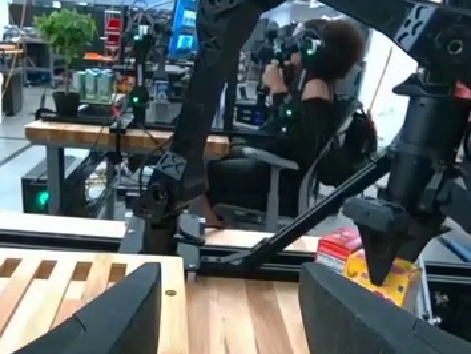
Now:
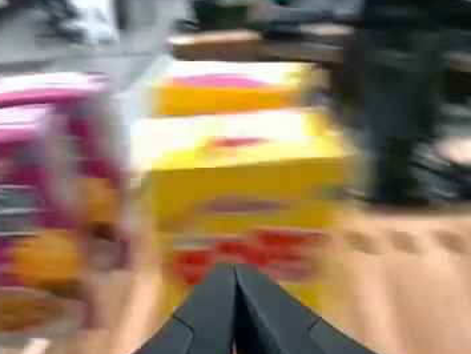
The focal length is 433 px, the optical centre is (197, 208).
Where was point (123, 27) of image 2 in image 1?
[11, 113]
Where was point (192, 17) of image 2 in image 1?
[53, 108]
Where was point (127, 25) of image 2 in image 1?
[16, 113]
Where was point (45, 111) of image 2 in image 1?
out of view
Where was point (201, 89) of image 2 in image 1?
out of view
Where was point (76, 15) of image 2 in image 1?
out of view
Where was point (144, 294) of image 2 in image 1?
out of view
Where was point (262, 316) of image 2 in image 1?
on the gripper
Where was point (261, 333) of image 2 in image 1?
on the gripper
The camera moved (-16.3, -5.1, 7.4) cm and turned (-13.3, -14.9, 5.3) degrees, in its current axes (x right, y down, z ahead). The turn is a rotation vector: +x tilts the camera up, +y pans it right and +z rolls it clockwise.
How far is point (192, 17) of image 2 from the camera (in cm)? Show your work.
In image 1: (53, 108)
Lens distortion: small
Without the rotation = (53, 108) rotated by (13.3, 14.9, -5.3) degrees = (151, 12)
Disparity in x = 151 − 192 = -41 px
Pixels from centre = 151 − 197 = -46 px
Depth = (focal length × move right − pixels from centre × move ahead) / disparity = (433 × (-16.3) − (-46) × 7.4) / (-41) = (-7057.9 − (-340.4)) / (-41) = -6717.5 / (-41) = 163.8 cm
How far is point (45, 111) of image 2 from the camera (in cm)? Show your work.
In image 1: out of view, so can't triangulate
Estimated depth ≈ 20.3 cm
